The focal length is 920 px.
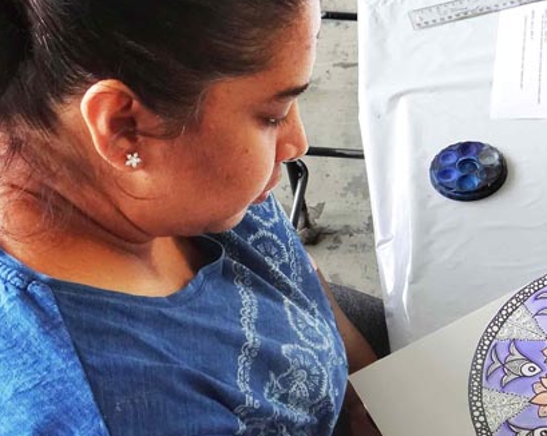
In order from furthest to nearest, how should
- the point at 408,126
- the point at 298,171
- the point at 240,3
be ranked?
the point at 298,171, the point at 408,126, the point at 240,3

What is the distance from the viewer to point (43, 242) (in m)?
0.66

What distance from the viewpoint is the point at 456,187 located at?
3.15 ft

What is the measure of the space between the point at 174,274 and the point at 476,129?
42 centimetres

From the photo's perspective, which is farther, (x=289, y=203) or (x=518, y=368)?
(x=289, y=203)

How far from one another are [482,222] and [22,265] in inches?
19.4

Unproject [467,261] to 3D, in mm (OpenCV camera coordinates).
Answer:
(195, 44, 919)

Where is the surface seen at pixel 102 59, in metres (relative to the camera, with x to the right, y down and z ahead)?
(-0.11, -0.10, 0.59)

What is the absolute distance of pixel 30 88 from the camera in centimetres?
62

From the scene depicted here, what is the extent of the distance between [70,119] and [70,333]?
0.46 feet

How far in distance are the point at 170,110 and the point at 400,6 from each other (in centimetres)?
62

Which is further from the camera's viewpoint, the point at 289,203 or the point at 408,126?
the point at 289,203

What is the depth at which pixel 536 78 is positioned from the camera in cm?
104

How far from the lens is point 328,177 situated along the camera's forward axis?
2092 mm

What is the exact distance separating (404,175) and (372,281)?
0.91 meters

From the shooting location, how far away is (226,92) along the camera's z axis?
624 mm

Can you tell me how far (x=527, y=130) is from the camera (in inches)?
39.4

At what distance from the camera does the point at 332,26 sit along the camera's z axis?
2.35m

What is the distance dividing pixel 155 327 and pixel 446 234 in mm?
379

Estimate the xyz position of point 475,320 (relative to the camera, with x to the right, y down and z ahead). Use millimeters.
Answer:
(193, 98, 872)

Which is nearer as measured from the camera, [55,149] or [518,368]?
[55,149]

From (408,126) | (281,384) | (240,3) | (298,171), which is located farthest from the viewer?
(298,171)

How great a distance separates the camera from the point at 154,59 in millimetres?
589
